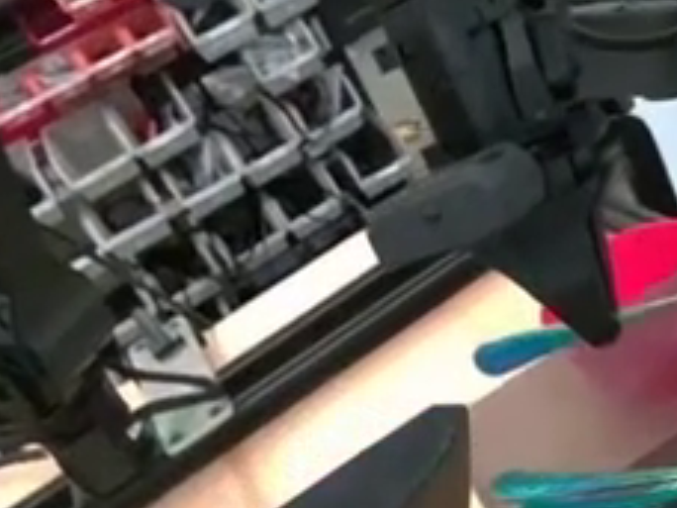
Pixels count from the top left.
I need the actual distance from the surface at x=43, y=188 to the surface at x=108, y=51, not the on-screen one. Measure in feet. 1.1 ft
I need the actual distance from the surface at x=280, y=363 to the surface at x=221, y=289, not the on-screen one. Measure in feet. 5.6 ft
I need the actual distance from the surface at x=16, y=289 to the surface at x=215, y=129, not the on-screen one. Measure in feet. 5.9 ft
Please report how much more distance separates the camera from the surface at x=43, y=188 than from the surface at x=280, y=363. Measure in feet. 5.1 ft, approximately.
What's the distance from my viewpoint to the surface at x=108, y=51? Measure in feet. 7.5 ft.
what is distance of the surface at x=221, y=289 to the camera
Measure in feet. Its depth is about 7.9 ft.
